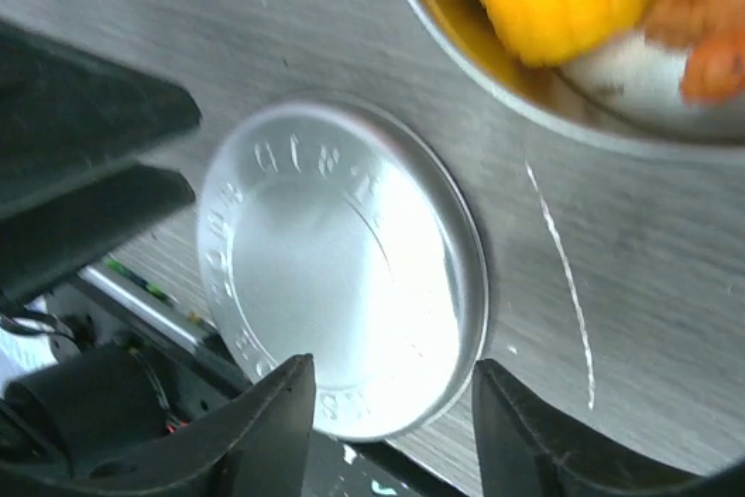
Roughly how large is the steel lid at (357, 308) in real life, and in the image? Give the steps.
Actual span ≈ 12.5 cm
Edges: (281, 104), (403, 429)
Apparent span = √((403 - 281)² + (429 - 104)²) = 347 px
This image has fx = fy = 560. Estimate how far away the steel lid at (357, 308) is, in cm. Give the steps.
Distance = focal length · actual span / apparent span = 560 · 12.5 / 347 = 20.2 cm
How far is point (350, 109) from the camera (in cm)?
18.5
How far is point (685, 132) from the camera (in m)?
0.14
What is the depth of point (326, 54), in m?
0.19
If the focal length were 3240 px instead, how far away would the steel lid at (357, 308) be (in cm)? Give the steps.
Distance = focal length · actual span / apparent span = 3240 · 12.5 / 347 = 116.7 cm
